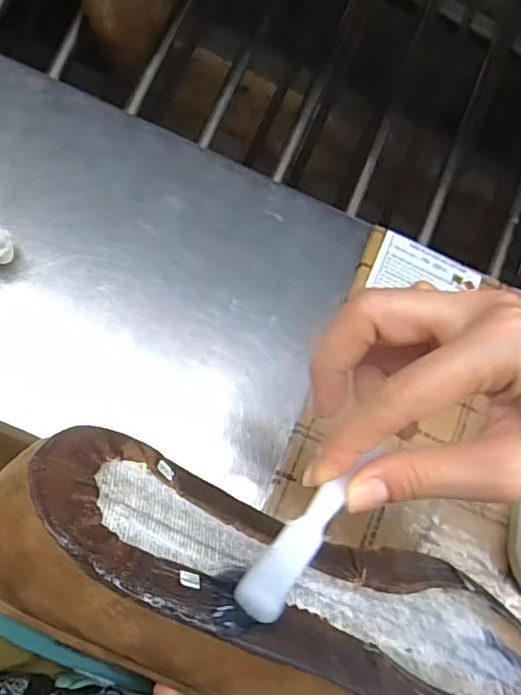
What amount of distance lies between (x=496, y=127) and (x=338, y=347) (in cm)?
92.4

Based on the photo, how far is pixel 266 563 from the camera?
6.91 inches

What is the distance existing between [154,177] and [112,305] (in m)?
0.098

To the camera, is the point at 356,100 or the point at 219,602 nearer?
the point at 219,602

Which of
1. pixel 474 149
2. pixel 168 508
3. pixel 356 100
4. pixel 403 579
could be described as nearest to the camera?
pixel 168 508

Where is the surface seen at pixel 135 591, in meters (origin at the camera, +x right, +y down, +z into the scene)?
(-0.037, 0.072, 0.160)

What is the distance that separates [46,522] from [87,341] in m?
0.236

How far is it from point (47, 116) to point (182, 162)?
3.87 inches

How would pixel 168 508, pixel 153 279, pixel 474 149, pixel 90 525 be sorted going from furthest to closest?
pixel 474 149 → pixel 153 279 → pixel 168 508 → pixel 90 525

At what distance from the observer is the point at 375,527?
1.256 feet

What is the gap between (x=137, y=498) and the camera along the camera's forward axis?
18.4 cm

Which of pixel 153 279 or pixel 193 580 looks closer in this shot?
pixel 193 580

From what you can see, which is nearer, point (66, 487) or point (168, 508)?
point (66, 487)

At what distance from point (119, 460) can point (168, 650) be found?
0.065m

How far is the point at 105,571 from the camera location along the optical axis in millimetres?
157

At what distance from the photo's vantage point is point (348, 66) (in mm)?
956

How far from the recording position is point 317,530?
0.194 metres

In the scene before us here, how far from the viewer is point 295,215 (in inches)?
17.68

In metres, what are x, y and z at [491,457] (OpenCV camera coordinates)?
(0.076, 0.038, 0.204)

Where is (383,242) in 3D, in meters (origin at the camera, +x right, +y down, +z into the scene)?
(0.082, -0.068, 0.450)

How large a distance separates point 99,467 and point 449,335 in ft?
0.422

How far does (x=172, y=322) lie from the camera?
395mm

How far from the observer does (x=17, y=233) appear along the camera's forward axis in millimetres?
391
